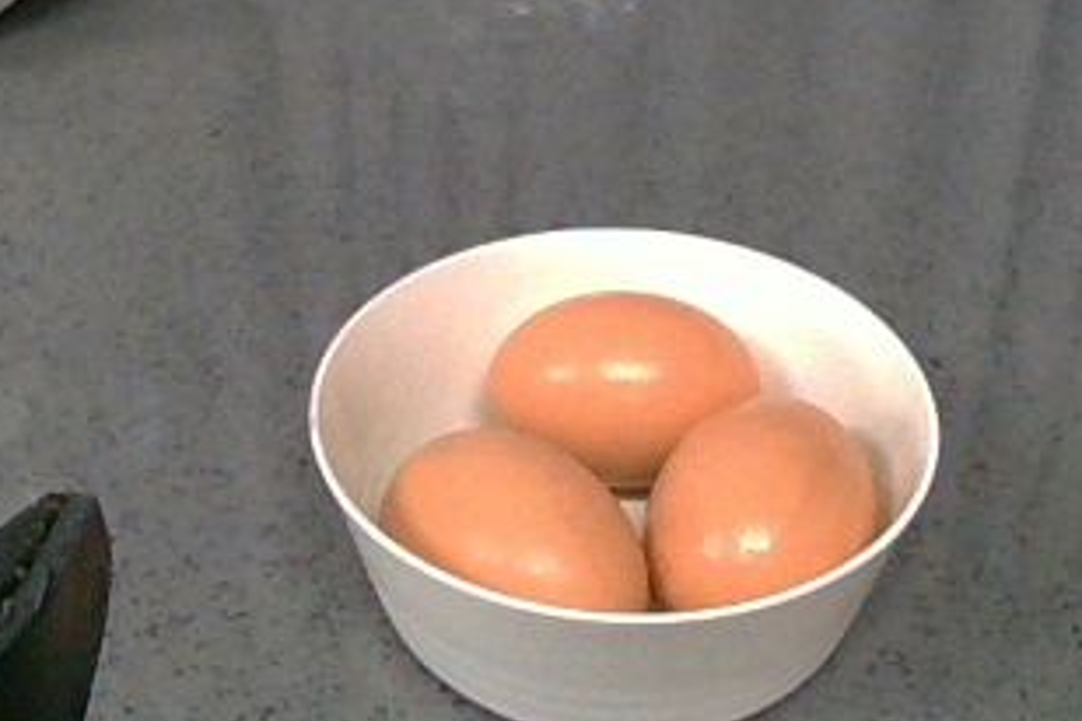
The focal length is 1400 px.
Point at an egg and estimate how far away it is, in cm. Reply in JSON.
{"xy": [765, 498], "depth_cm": 24.6}
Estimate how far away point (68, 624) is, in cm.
9.3
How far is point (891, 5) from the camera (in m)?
0.579
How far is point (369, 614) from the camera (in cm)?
27.7
